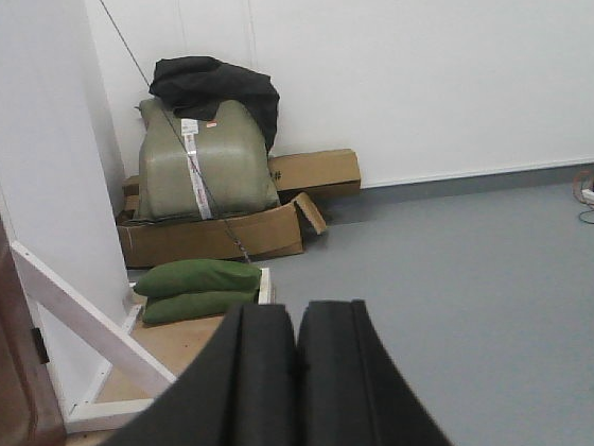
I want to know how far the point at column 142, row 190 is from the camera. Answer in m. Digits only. 2.29
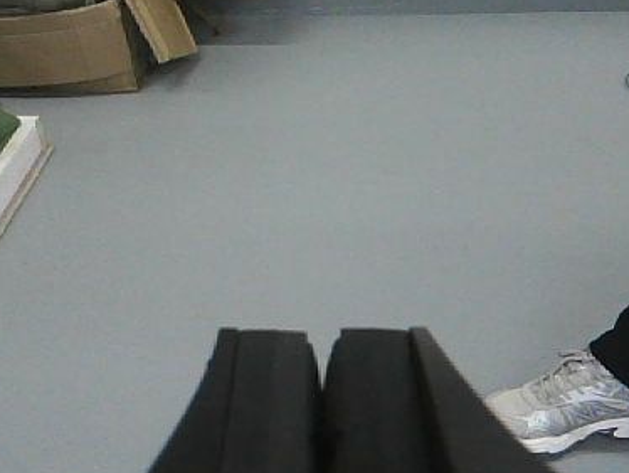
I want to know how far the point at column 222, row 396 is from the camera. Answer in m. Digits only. 0.11
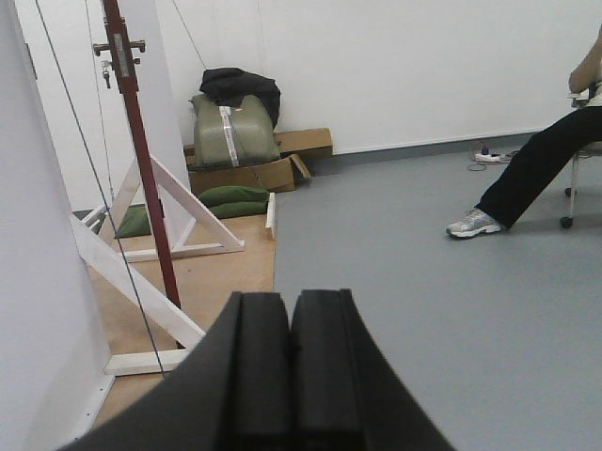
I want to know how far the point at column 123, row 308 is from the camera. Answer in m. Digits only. 2.00
